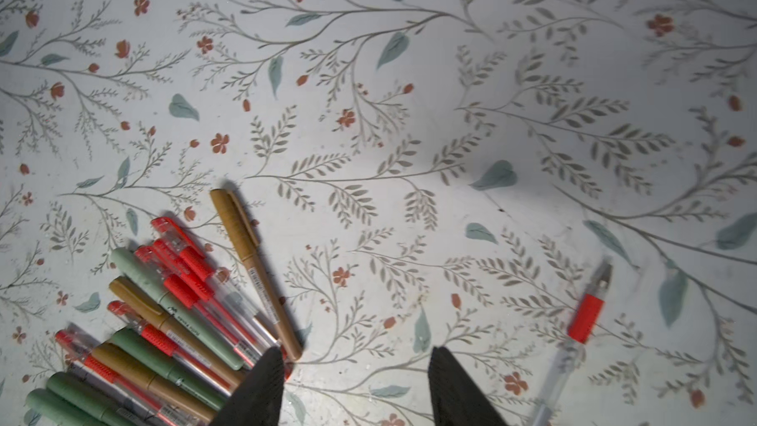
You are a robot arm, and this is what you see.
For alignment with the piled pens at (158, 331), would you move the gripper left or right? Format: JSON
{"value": "left"}
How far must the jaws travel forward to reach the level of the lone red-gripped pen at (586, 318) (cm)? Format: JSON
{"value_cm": 7.0}
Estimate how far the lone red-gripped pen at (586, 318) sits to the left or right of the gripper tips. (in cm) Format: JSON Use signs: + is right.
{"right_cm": 14.5}
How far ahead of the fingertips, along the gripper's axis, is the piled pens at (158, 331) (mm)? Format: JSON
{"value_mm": 94}
